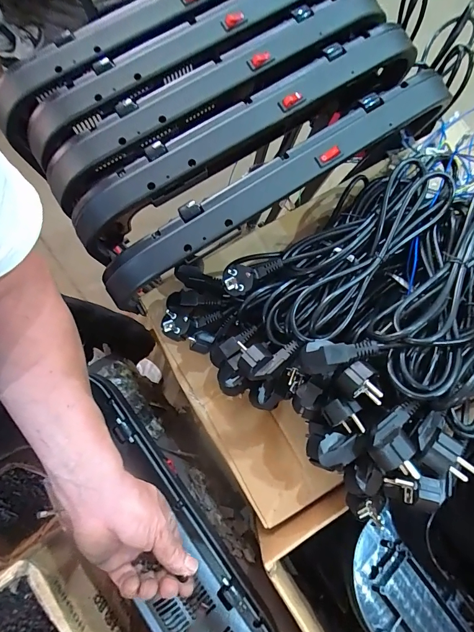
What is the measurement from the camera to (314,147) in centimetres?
37.7

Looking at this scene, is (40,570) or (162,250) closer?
(162,250)

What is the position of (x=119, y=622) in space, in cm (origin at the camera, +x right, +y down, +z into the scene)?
(-18.1, 47.0, 54.5)

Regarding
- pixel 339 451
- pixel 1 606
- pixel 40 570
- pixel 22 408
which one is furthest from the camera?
pixel 1 606

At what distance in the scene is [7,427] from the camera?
483 mm

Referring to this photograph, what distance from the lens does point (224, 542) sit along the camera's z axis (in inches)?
18.86

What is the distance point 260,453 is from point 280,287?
21.1 cm

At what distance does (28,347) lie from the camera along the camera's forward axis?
366 mm

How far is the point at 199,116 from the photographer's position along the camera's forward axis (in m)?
0.402

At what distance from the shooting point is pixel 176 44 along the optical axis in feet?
1.394

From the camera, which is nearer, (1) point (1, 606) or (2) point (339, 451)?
(2) point (339, 451)

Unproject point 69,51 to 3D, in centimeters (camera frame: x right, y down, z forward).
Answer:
(-19.7, -31.0, 41.6)

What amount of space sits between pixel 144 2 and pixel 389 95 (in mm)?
321

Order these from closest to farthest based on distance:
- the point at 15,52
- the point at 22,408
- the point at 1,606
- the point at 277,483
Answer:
1. the point at 22,408
2. the point at 277,483
3. the point at 1,606
4. the point at 15,52

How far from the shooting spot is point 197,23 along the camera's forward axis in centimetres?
42.2

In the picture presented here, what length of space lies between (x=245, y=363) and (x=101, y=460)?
18.1 centimetres

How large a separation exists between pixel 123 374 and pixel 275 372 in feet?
0.925

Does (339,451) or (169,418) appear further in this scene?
(169,418)

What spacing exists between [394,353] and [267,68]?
0.348 meters

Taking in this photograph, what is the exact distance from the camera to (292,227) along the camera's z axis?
503mm

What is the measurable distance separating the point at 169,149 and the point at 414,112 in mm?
267

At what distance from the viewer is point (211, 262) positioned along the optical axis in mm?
505

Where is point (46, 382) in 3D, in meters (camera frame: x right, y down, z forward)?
(-0.197, 0.069, 0.369)
